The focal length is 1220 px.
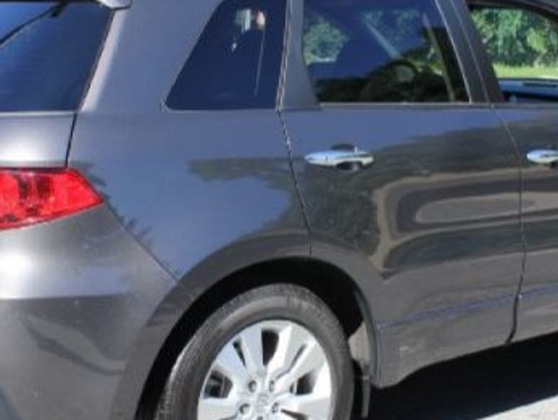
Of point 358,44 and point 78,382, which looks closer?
point 78,382

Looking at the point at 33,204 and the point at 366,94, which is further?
the point at 366,94

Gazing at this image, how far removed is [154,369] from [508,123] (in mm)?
1737

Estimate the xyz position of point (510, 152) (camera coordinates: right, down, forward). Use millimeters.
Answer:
(873, -216, 4604)

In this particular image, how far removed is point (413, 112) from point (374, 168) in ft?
1.11

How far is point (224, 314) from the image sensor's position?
12.5 feet

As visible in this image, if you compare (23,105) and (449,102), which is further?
(449,102)

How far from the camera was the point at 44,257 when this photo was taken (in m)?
3.48

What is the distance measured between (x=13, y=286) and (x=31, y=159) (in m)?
0.37

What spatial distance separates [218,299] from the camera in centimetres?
383

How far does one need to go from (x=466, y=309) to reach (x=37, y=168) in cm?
180

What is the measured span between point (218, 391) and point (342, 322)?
0.62 metres

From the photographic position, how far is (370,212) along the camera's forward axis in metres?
4.12

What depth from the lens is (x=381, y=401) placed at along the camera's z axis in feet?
17.2

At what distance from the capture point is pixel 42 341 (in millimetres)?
3486

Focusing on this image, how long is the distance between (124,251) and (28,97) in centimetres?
55

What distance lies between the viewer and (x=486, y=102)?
182 inches

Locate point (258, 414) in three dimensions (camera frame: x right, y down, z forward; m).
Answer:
(-0.07, 0.66, 3.95)

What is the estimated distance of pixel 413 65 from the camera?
4.48m

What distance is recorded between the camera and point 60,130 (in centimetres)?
353

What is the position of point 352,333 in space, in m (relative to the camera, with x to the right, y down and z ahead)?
(0.26, 0.44, 4.31)
